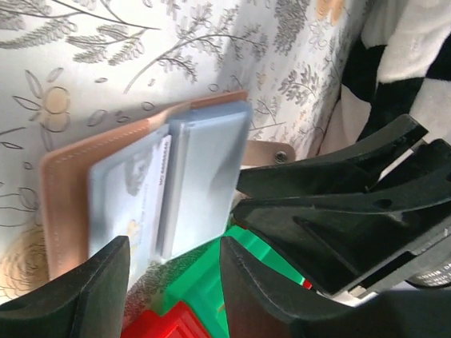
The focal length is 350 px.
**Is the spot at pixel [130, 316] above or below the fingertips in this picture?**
Below.

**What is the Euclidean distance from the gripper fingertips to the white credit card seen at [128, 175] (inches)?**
1.3 inches.

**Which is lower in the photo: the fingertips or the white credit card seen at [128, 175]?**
The fingertips.

